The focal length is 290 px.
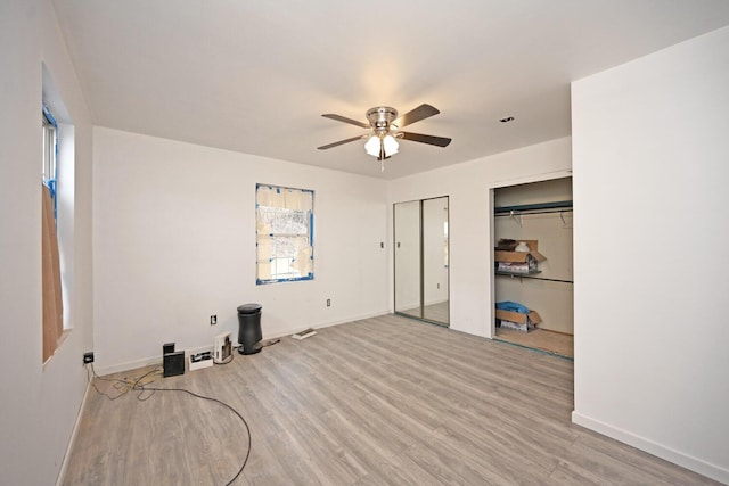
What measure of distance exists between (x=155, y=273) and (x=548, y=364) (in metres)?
4.60

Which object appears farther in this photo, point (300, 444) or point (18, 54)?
point (300, 444)

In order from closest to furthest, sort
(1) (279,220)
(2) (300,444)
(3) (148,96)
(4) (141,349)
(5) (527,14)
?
(5) (527,14), (2) (300,444), (3) (148,96), (4) (141,349), (1) (279,220)

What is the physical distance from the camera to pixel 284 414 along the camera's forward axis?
7.75 ft

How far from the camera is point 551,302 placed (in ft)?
14.6

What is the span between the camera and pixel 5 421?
3.26 feet

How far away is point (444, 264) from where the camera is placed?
4883 mm

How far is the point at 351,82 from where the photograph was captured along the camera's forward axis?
87.4 inches

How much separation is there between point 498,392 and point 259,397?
2193mm

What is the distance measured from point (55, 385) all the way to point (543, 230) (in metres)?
5.47

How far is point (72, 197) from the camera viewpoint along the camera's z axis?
2.19 meters

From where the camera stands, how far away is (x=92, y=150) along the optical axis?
3016 millimetres

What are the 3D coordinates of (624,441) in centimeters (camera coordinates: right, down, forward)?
(181, 138, 201)

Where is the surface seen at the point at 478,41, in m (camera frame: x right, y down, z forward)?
(0.70, -1.24, 1.79)

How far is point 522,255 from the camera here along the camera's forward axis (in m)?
4.33

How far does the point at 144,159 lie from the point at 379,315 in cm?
423

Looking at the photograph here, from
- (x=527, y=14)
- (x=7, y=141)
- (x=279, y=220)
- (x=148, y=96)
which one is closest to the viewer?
(x=7, y=141)

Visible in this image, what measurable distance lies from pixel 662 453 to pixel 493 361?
61.2 inches

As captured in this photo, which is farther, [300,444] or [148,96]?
[148,96]

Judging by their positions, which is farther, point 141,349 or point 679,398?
point 141,349

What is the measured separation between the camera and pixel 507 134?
10.9 ft

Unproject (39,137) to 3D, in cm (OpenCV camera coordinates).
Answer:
(-160, -52, 143)

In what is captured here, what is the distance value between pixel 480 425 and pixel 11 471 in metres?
2.50
